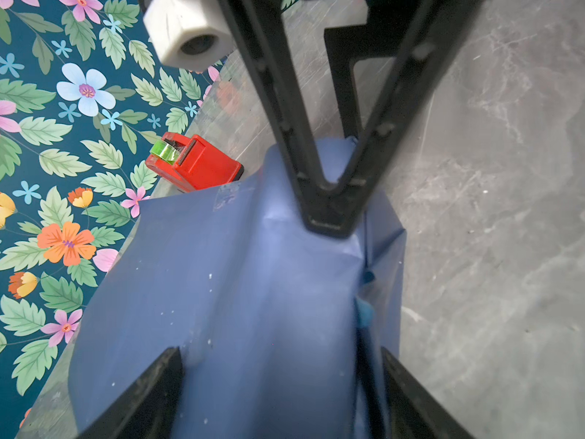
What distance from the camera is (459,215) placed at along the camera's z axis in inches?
5.42

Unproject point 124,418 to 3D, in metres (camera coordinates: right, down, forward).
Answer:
(-0.044, 0.048, 0.060)

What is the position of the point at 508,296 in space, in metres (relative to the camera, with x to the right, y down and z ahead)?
(0.093, 0.031, 0.111)

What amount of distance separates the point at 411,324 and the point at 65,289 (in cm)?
55.4

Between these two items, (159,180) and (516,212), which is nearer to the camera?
(516,212)

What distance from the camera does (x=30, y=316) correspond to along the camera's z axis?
0.381 meters

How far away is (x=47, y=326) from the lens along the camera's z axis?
395mm

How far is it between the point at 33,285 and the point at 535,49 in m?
0.659

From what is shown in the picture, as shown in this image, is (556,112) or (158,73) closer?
(556,112)

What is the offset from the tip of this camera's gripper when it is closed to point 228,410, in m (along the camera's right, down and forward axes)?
(-0.013, 0.001, -0.021)

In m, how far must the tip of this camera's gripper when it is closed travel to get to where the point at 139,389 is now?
0.046

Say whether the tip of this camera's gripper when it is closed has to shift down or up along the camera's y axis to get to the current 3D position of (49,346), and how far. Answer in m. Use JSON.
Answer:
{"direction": "down", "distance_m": 0.153}

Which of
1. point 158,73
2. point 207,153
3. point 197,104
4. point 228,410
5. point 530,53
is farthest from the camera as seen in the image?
point 197,104

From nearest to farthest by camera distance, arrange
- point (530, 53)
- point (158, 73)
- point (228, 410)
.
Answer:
point (228, 410) → point (530, 53) → point (158, 73)

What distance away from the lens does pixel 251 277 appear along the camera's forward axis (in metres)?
0.081

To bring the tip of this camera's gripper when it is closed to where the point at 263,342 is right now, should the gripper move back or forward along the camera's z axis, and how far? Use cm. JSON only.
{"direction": "back", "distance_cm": 2.1}

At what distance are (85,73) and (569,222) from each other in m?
0.675

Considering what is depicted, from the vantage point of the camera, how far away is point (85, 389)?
0.436 ft

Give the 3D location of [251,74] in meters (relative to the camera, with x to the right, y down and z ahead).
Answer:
(-0.011, -0.034, 0.062)

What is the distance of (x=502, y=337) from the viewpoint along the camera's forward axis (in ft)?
0.346

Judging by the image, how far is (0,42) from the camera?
0.369m

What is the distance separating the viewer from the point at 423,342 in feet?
0.391

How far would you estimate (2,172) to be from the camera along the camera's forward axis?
36.6 centimetres

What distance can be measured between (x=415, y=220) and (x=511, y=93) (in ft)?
0.299

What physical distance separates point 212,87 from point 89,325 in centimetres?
59.6

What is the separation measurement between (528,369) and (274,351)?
0.100 metres

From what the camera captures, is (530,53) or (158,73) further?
(158,73)
